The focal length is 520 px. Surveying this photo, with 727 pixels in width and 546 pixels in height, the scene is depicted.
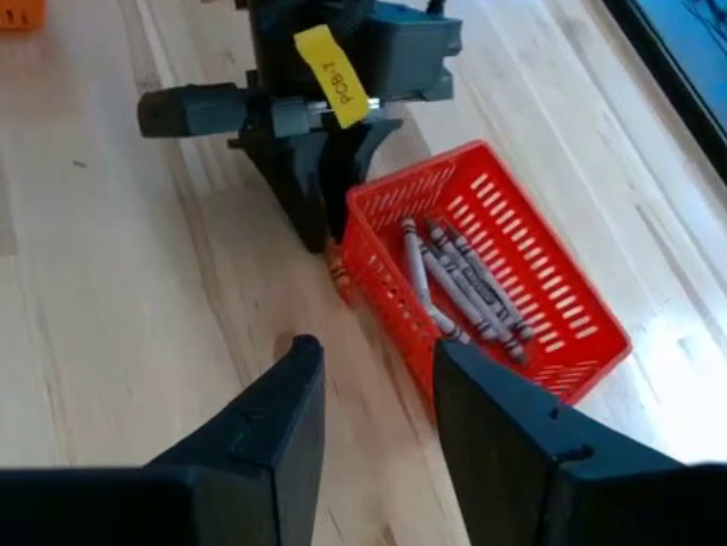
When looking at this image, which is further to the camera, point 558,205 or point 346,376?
point 558,205

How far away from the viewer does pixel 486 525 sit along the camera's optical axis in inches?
3.11

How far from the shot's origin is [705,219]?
0.48 m

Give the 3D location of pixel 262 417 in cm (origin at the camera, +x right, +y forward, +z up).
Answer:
(-1.3, 6.8, -1.9)

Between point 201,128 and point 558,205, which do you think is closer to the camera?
point 201,128

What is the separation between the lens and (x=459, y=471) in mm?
89

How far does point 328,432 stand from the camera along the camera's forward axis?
273 mm

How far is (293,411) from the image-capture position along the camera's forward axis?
0.07 m

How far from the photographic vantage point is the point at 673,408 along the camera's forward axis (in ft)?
1.22

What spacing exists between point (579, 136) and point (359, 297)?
0.28m

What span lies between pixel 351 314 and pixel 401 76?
0.13m

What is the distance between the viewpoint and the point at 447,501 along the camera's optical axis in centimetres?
28.2

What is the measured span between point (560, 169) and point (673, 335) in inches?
6.07

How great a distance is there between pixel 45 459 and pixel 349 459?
142 millimetres

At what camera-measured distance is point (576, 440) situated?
0.212 feet

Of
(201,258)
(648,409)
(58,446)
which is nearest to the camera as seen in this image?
(58,446)

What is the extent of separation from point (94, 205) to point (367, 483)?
0.680ft

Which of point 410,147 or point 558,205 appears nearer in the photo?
point 410,147

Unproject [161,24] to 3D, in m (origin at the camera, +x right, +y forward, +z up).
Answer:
(-0.136, 0.341, 0.167)

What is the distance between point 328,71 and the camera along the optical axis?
237mm

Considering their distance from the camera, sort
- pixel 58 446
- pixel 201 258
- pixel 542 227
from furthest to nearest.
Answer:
pixel 542 227
pixel 201 258
pixel 58 446

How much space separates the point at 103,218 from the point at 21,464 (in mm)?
126

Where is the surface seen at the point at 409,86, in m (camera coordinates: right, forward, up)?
(0.022, 0.258, 0.092)
